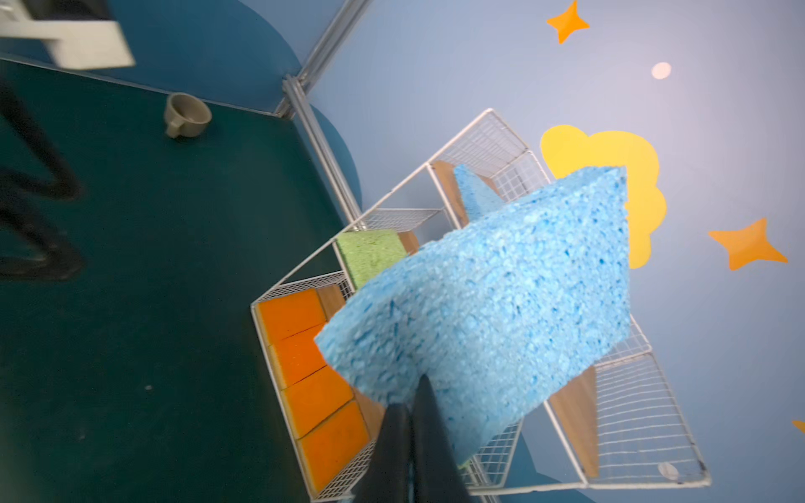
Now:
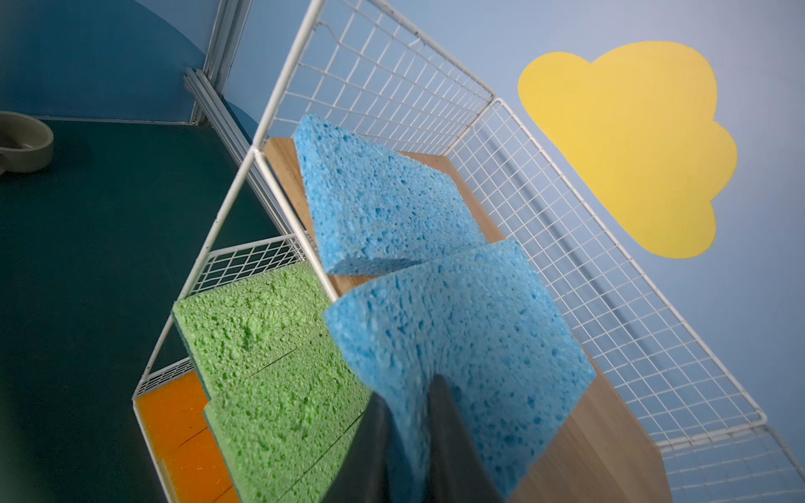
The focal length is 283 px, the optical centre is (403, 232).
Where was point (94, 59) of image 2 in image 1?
[234, 61]
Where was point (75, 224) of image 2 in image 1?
[213, 179]
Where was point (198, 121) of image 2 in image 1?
[281, 114]
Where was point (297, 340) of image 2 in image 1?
hidden
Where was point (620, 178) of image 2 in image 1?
hidden
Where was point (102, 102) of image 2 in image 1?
[227, 91]
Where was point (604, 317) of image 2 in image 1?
hidden
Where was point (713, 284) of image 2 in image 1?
[645, 287]
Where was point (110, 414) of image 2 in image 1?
[238, 310]
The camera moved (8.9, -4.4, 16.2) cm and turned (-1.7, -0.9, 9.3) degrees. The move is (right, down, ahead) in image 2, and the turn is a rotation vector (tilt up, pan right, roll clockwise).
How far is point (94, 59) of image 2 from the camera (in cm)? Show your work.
In image 1: (234, 61)
Lens distortion: small, but non-square pixels can throw off triangulation
Depth ≈ 46.9 cm
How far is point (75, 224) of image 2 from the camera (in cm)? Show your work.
In image 1: (213, 179)
Lens distortion: small
Without the rotation = (213, 179) rotated by (1.7, 0.9, -9.3) degrees = (212, 202)
Parallax in x = 212 - 75 = 137 px
Pixels from centre = 212 - 403 = -191 px
Depth = (focal length × move right - pixels from centre × move ahead) / parallax = (283 × 8.9 - (-191) × 16.2) / 137 = (2518.7 - (-3094.2)) / 137 = 5612.9 / 137 = 41.0 cm
